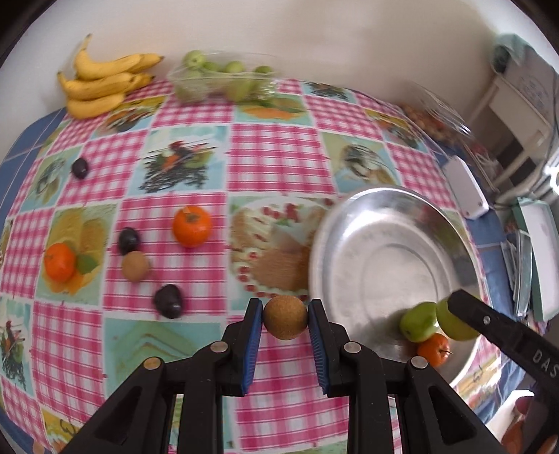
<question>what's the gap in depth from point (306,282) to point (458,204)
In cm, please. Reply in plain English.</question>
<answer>Depth-wise, point (458,204) exceeds point (306,282) by 10.8 cm.</answer>
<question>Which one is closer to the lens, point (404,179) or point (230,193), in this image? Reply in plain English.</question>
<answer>When point (404,179) and point (230,193) are compared by distance to the camera, the closer is point (230,193).</answer>
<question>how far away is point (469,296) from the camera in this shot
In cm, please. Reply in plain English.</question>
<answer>The distance between the lens and point (469,296) is 10.9 cm.</answer>
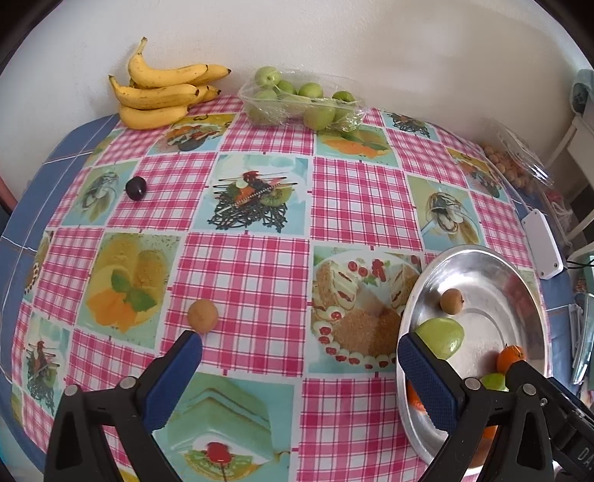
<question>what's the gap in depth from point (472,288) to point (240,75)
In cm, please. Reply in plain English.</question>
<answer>Depth-wise, point (240,75) exceeds point (472,288) by 15.2 cm.</answer>
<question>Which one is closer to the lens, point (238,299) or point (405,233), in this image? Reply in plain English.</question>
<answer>When point (238,299) and point (405,233) are compared by distance to the camera, the closer is point (238,299).</answer>
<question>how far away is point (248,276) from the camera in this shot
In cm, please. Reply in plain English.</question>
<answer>The distance between the lens and point (248,276) is 20.3 cm.</answer>
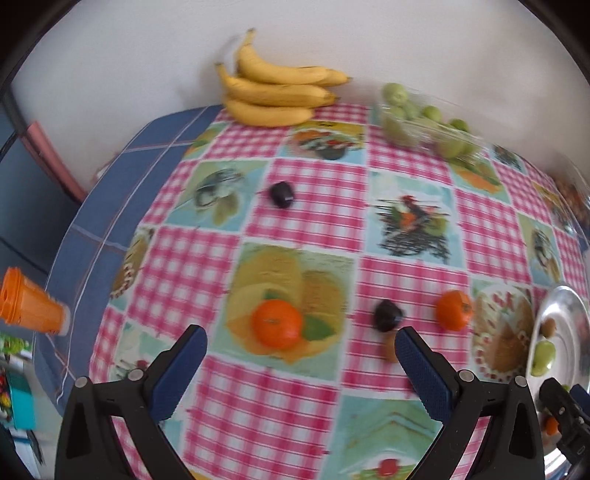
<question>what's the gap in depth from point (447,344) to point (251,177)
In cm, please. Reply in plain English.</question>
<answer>Depth-wise, point (251,177) exceeds point (447,344) by 10.7 cm.</answer>
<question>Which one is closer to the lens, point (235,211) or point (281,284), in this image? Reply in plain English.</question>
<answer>When point (235,211) and point (281,284) are compared by distance to the camera, the closer is point (281,284).</answer>
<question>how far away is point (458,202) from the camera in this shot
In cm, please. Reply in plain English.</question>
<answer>The distance between the lens and point (458,202) is 23.3 cm.</answer>
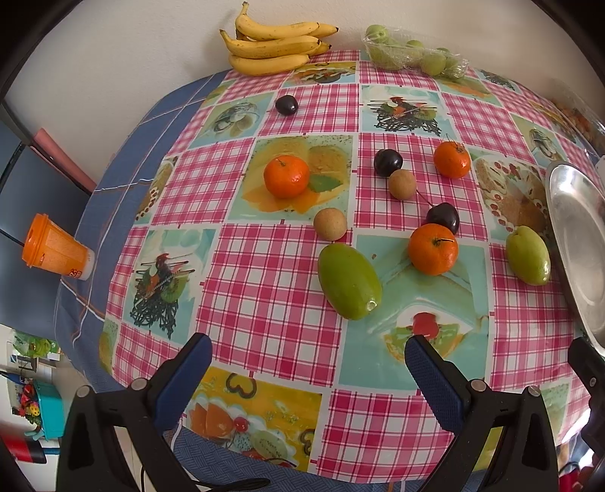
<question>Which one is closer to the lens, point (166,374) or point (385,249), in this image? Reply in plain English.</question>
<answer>When point (166,374) and point (385,249) are compared by distance to the camera, the closer is point (166,374).</answer>
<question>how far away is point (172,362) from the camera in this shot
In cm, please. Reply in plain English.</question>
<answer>The distance between the lens and point (172,362) is 7.4 cm.</answer>
